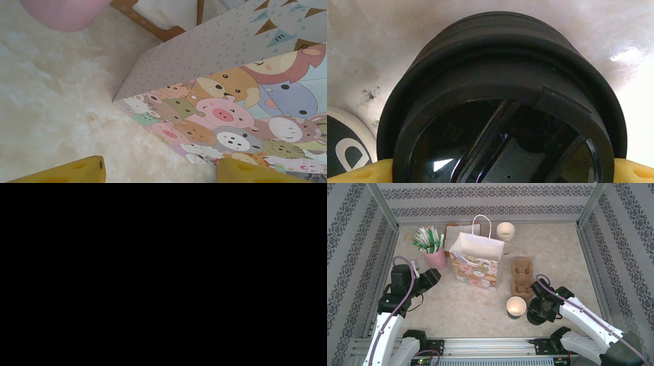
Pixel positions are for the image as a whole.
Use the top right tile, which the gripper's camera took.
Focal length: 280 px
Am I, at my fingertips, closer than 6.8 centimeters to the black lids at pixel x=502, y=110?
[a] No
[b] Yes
[b] Yes
